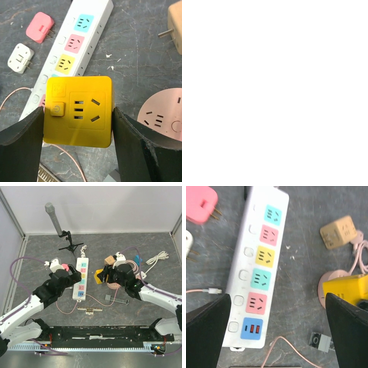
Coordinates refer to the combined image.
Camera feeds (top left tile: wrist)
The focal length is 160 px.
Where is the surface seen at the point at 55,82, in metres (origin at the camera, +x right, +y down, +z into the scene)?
(-0.030, -0.008, 0.139)

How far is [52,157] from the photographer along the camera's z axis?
30.6 cm

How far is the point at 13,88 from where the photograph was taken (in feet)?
1.27

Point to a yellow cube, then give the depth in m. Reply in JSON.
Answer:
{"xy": [78, 111], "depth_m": 0.132}

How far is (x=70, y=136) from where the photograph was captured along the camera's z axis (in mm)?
131

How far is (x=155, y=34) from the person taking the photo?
27.6 cm

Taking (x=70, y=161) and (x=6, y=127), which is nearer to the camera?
(x=70, y=161)

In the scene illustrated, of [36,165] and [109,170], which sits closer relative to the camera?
[36,165]

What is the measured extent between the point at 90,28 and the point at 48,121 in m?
0.21

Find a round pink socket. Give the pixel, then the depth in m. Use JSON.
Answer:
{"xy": [163, 110], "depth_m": 0.222}

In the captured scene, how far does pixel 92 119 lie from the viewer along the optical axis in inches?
5.18

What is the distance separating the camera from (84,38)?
295 millimetres

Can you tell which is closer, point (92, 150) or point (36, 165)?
point (36, 165)

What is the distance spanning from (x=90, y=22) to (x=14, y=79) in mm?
230

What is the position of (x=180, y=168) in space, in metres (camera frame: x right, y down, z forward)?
(0.029, 0.025, 0.055)

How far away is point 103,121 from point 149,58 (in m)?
0.18

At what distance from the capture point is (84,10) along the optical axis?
12.08 inches

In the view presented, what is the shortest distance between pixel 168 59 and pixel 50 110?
20.8cm

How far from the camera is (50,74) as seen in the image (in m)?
0.31
